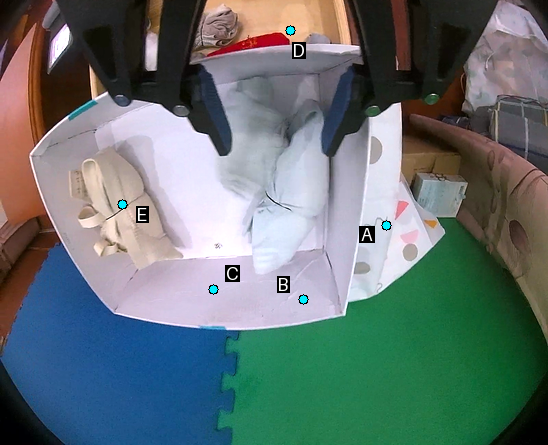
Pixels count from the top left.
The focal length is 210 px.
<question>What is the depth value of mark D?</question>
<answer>About 249 millimetres</answer>
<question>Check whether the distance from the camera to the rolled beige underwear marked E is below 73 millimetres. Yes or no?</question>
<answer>No</answer>
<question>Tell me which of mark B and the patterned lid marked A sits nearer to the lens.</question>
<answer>Mark B</answer>
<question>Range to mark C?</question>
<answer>About 231 millimetres</answer>
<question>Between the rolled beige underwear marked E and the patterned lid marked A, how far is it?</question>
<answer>About 323 millimetres</answer>
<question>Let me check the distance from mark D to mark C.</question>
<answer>About 396 millimetres</answer>
